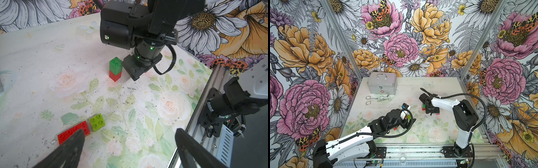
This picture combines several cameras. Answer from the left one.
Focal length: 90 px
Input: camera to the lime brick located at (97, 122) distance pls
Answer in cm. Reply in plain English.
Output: The depth of the lime brick located at (97, 122) is 24.3 cm.
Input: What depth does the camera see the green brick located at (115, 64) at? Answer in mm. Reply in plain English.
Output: The green brick located at (115, 64) appears at a camera distance of 288 mm.
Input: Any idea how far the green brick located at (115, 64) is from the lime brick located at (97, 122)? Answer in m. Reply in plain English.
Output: The direct distance between the green brick located at (115, 64) and the lime brick located at (97, 122) works out to 0.159 m.
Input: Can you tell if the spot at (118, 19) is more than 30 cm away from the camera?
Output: Nope
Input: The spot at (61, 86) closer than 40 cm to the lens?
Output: Yep
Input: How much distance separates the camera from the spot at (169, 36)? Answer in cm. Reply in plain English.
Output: The spot at (169, 36) sits 16.9 cm from the camera.
